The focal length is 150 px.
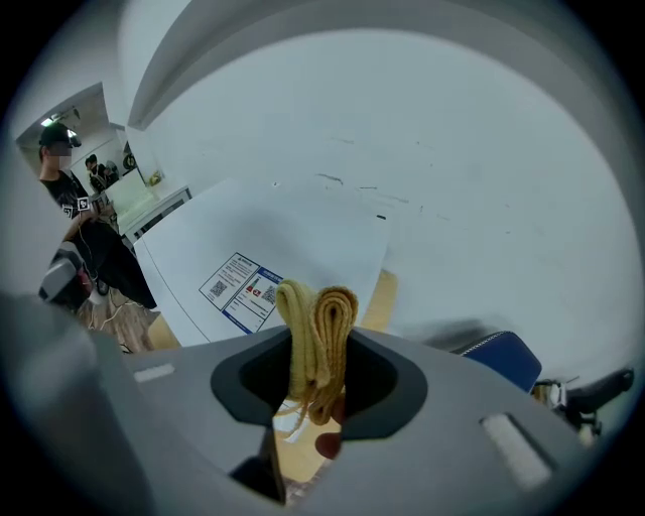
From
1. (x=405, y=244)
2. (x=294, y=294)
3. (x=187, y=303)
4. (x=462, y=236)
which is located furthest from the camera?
(x=405, y=244)

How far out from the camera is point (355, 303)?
0.09 m

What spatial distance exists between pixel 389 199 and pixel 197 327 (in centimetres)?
41.4

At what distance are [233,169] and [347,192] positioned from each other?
49.2 centimetres

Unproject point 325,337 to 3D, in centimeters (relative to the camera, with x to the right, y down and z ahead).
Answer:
(0.1, 4.9, 8.3)

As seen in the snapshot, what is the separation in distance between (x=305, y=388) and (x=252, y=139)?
59.1cm

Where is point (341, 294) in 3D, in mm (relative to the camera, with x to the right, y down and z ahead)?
(11, 25, 91)

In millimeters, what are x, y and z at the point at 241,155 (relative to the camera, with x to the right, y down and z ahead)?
(-297, -358, 458)

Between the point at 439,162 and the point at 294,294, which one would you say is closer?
the point at 294,294

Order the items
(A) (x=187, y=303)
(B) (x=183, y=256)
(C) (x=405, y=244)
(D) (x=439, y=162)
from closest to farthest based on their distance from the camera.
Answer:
(A) (x=187, y=303) < (B) (x=183, y=256) < (D) (x=439, y=162) < (C) (x=405, y=244)

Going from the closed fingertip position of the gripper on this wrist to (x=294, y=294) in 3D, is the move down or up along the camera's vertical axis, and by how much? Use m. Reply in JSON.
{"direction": "up", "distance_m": 0.027}

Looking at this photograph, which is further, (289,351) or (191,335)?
(191,335)

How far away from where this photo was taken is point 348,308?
0.09 metres

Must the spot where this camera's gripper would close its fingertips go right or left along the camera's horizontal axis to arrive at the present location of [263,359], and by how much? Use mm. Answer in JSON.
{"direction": "left", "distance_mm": 22}

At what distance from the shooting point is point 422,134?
214 mm

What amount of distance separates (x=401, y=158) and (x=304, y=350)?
1.180 ft

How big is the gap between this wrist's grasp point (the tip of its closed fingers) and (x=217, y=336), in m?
0.10

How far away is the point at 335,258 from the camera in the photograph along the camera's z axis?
7.37 inches

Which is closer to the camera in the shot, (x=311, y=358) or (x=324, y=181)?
(x=311, y=358)

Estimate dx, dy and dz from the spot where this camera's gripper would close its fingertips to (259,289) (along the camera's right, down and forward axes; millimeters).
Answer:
(-61, -15, 47)

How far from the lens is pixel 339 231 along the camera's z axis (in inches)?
8.68

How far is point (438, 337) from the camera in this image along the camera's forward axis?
58.2cm

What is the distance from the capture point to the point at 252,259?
0.18 m

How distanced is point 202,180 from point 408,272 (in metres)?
1.13

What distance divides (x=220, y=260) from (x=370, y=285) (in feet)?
0.62

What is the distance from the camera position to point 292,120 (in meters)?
0.31

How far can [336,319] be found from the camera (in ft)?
0.28
